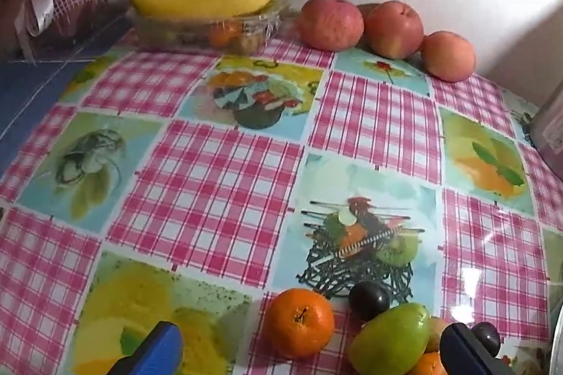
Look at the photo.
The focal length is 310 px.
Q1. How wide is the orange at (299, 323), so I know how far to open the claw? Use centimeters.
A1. 3.8 centimeters.

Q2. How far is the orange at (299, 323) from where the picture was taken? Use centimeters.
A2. 16.1 centimeters.

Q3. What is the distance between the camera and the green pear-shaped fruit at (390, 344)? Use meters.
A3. 0.158 meters.

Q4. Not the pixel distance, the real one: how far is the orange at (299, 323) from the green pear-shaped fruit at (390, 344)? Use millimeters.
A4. 51 millimeters.

